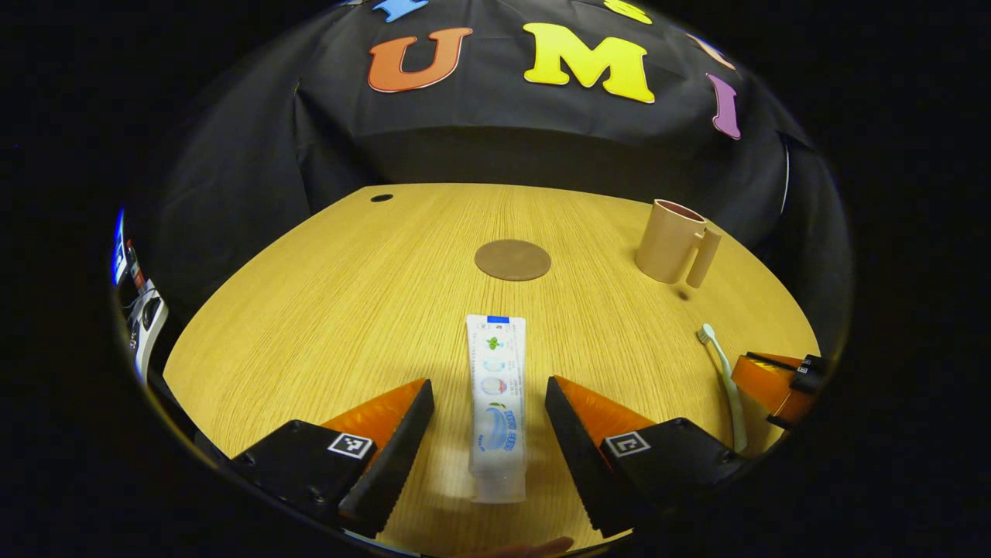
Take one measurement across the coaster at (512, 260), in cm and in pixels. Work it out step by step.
Actual size ≈ 9.4 cm
Edges: (474, 260), (551, 260)
Size in the image = 551 - 474 = 77 px
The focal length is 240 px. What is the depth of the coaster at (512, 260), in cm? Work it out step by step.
Distance = focal length × actual size / size in the image = 240 × 9.4 / 77 = 29.3 cm
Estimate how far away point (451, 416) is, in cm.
13.6
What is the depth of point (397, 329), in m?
0.194
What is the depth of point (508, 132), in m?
0.493
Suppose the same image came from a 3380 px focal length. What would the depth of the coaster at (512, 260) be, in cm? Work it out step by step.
Distance = focal length × actual size / size in the image = 3380 × 9.4 / 77 = 412.6 cm
